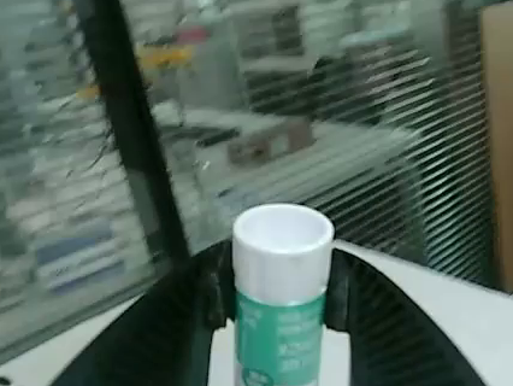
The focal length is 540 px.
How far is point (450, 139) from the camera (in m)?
1.097
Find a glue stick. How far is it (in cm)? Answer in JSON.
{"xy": [281, 249], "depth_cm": 12.0}
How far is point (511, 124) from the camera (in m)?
1.151
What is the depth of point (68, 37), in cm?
67.7
